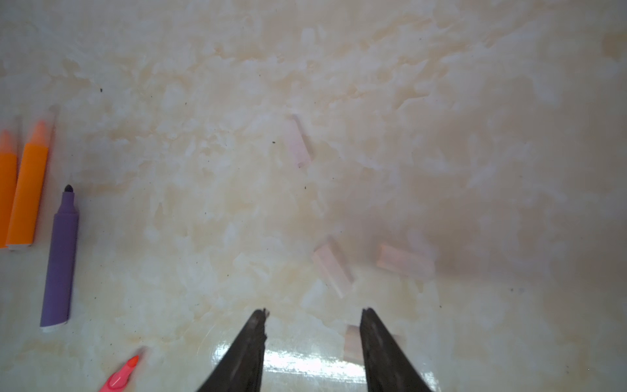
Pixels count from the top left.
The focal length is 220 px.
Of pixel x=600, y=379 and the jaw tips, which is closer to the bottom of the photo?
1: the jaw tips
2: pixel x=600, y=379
2
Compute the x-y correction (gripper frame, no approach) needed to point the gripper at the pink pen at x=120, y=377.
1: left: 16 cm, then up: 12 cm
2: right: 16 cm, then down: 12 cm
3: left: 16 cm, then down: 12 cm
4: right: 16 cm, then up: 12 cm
3
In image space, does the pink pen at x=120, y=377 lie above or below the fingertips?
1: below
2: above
1
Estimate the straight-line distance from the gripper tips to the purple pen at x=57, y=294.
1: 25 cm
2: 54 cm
1
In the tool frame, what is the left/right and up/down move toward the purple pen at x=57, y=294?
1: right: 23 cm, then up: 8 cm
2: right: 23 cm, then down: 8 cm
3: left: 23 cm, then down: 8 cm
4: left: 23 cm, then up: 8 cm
3
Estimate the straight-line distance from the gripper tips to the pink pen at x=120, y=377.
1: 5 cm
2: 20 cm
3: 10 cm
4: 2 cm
2
